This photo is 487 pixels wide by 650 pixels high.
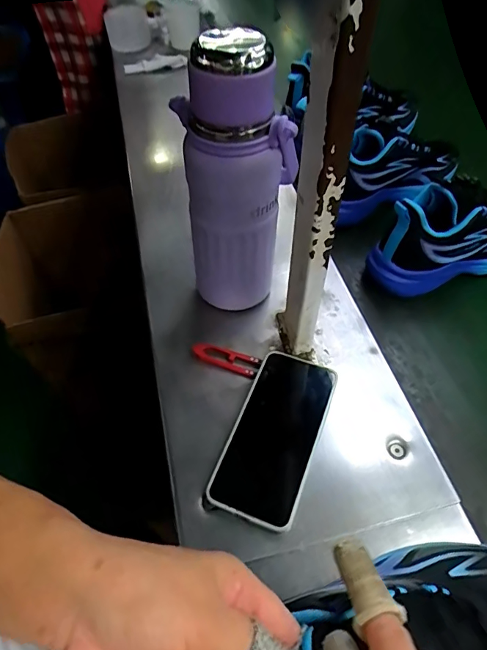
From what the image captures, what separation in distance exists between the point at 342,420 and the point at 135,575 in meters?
0.263

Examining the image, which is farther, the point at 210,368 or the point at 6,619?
the point at 210,368

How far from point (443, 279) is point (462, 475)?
0.239 m

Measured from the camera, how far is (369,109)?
0.692m

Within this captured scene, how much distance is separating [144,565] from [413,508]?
0.867 feet

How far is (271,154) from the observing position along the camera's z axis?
1.206 feet

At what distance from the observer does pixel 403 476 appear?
0.388 meters

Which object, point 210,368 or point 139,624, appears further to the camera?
point 210,368

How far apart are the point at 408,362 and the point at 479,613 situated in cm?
25.8

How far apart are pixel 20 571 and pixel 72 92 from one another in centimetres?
116.7

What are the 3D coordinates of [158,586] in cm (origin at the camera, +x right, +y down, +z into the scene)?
(-3.6, 11.2, 18.7)

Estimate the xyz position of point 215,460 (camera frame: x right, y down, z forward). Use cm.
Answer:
(-2.5, 12.1, 39.0)

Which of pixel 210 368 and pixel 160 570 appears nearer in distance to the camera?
pixel 160 570

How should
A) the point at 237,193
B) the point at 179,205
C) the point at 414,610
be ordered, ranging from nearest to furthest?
1. the point at 414,610
2. the point at 237,193
3. the point at 179,205

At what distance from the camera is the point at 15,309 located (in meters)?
1.436

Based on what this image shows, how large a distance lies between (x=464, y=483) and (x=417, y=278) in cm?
23.3

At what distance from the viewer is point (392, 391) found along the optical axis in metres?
0.435

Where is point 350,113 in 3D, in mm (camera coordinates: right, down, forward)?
(64, -126, 261)

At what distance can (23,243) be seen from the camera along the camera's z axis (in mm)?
1150

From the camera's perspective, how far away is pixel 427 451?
0.400 m

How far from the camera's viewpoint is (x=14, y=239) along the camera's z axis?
3.698 feet

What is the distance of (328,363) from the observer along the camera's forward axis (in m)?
0.460

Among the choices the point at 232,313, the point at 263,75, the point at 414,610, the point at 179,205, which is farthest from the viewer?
the point at 179,205
